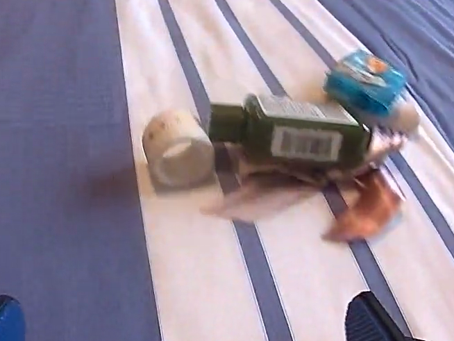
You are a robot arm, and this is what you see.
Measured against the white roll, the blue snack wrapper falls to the right in the image.
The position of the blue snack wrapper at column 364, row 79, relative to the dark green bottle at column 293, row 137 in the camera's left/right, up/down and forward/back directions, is 5.2 cm right, 3.9 cm up and 2.7 cm forward.
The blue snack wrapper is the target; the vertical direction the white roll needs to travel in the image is up.
